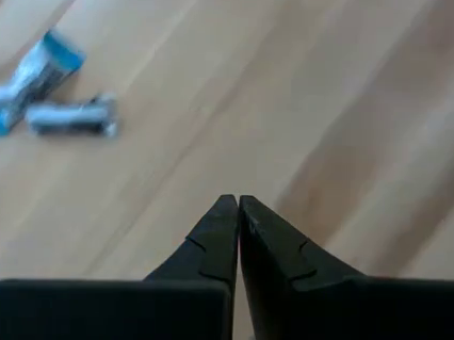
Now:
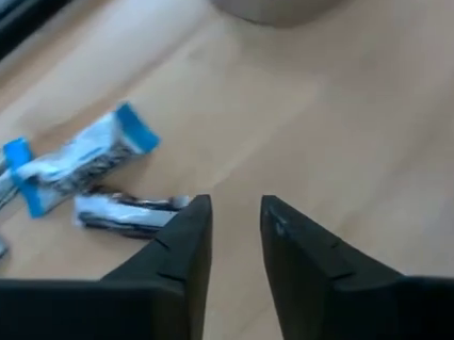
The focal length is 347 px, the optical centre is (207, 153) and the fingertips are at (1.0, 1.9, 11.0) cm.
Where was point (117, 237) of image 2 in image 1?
[66, 137]
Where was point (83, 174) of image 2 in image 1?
[26, 95]
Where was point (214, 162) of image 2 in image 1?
[128, 64]
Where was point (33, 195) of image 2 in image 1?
out of view
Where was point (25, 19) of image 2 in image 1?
out of view
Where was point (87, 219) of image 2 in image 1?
[38, 126]
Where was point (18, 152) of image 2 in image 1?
out of view
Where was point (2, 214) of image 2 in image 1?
out of view
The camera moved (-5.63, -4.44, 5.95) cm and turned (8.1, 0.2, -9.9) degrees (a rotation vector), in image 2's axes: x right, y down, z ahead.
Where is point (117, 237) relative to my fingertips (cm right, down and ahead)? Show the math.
Match in image 1: (66, 137)
Lens distortion: small
With the camera's turn undone = (66, 137) rotated by (-8.1, -0.2, 9.9) degrees = (65, 162)
Disparity in y = 162 - 237 = -75 px
Pixels from centre = 162 - 153 = 9 px
Depth = (focal length · move down - pixels from centre · move ahead) / disparity = (347 · (-4.44) - 9 · 5.95) / (-75) = (-1540.68 - 53.55) / (-75) = -1594.23 / (-75) = 21.3 cm
Right of the camera = (x - centre x) · depth / focal length = (117 - 207) · 21.3 / 347 = -5.5 cm
Down from the camera = (y - centre y) · depth / focal length = (237 - 153) · 21.3 / 347 = 5.2 cm
Offset = (right, down, depth) - fingertips = (-5.5, 5.2, 21.3) - (1.0, 1.9, 11.0) = (-6.5, 3.3, 10.3) cm
Between the fingers? no
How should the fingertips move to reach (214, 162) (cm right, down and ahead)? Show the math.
Match in image 1: (128, 64)
Lens distortion: small
With the camera's turn undone = (128, 64) rotated by (-8.1, -0.2, 9.9) degrees = (141, 103)
Disparity in x = 141 - 214 = -73 px
Pixels from centre = 141 - 207 = -66 px
Depth = (focal length · move right - pixels from centre · move ahead) / disparity = (347 · (-5.63) - (-66) · 5.95) / (-73) = (-1953.61 - (-392.7)) / (-73) = -1560.91 / (-73) = 21.4 cm
Right of the camera = (x - centre x) · depth / focal length = (214 - 207) · 21.4 / 347 = 0.4 cm
Down from the camera = (y - centre y) · depth / focal length = (162 - 153) · 21.4 / 347 = 0.6 cm
Offset = (right, down, depth) - fingertips = (0.4, 0.6, 21.4) - (1.0, 1.9, 11.0) = (-0.6, -1.3, 10.4) cm
Between the fingers? no
